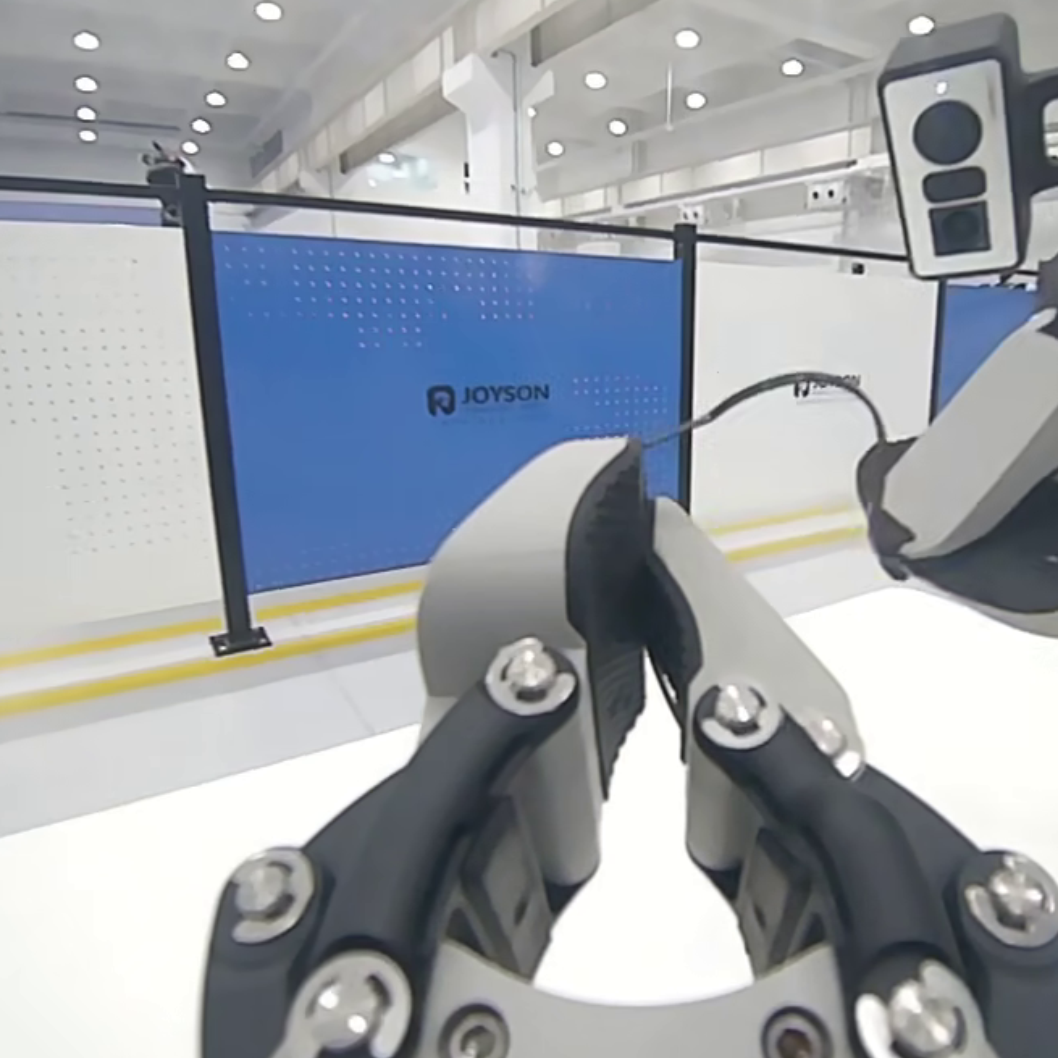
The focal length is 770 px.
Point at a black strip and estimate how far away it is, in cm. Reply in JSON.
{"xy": [188, 202], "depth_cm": 165.0}
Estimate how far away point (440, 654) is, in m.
0.10
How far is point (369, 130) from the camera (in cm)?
612.6
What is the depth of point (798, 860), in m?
0.07
